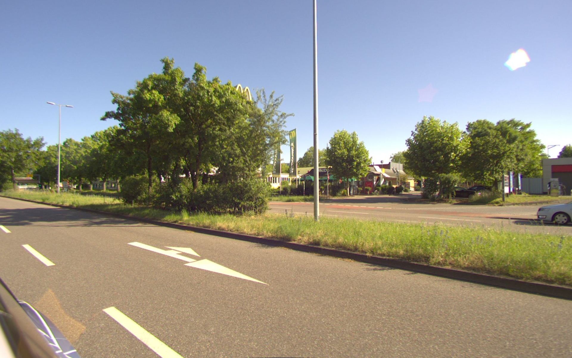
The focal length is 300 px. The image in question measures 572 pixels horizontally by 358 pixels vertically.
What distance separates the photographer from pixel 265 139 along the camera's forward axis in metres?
12.4

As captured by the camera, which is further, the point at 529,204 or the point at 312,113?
the point at 529,204

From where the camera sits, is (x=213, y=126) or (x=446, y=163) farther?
(x=446, y=163)

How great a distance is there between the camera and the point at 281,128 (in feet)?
37.1

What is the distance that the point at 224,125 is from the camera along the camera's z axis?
44.6 feet

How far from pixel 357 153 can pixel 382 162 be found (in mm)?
36057

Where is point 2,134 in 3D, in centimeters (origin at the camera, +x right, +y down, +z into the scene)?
(-4650, -693, 4945)

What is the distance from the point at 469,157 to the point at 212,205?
2723 centimetres

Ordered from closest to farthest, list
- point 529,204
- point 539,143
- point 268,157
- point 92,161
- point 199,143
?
point 268,157 < point 199,143 < point 529,204 < point 539,143 < point 92,161

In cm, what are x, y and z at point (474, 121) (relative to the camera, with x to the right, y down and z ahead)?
(2915, -832, 4487)

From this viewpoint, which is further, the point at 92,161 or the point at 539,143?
the point at 92,161

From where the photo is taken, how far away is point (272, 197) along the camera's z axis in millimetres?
12251

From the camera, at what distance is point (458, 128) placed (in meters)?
27.9

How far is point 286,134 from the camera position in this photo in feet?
36.3

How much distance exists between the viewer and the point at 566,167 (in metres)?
35.2

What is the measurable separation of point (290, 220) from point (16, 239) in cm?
747

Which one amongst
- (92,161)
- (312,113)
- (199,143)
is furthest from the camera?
(92,161)

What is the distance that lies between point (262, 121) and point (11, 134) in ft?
191

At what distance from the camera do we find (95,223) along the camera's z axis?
11.4m

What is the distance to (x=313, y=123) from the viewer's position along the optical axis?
9.92 meters

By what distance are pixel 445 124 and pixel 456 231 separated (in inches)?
1021

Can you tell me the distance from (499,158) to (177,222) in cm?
3012

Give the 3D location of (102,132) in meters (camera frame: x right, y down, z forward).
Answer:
(-46.48, -11.41, 77.02)
